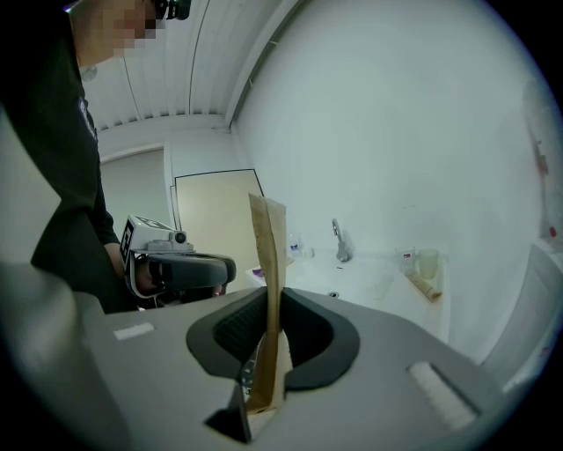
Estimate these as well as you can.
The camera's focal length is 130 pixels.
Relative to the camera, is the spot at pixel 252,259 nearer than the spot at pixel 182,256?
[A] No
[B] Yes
A
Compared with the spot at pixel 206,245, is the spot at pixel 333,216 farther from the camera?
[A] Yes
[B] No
B
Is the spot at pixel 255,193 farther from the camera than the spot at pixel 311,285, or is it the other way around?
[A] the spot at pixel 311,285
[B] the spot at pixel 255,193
B
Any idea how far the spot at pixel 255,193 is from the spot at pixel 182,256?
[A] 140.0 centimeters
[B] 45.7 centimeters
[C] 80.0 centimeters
A
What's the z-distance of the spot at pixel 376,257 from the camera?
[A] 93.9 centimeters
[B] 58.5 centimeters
B
